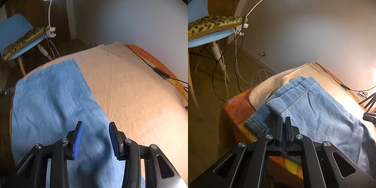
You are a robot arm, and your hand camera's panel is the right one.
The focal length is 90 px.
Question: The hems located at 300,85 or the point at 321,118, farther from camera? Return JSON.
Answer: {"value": "hems located at 300,85"}

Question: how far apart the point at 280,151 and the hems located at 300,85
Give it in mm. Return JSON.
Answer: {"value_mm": 186}

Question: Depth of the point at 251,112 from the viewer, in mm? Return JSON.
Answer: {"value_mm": 147}

